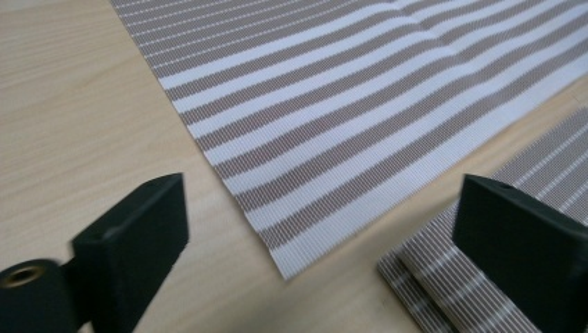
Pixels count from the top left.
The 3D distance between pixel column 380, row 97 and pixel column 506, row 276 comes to 15.9 centimetres.
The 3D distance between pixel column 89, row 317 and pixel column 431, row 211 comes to 16.2 centimetres.
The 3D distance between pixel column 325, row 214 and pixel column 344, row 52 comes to 13.9 centimetres.
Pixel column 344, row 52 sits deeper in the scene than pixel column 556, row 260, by 17.3 centimetres.
